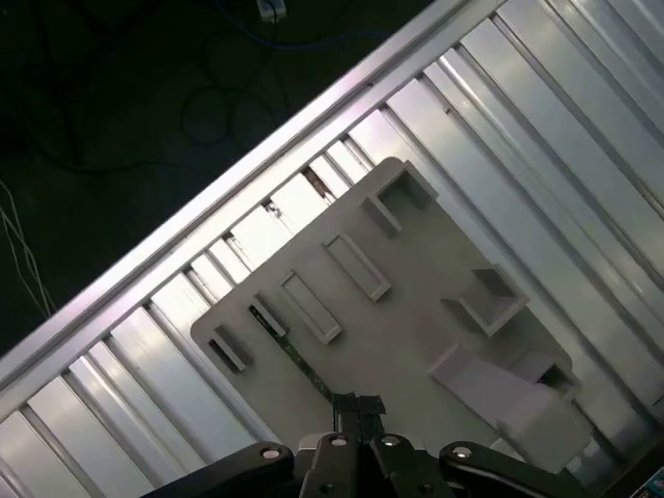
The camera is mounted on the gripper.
### What margin of depth does the spot at [57, 154] have over the spot at [108, 344] in meters? Just the number.
0.823

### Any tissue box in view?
No.

### Quick check: how far is the spot at [320, 75] from the spot at [267, 389] in meters? Just the number.
1.051

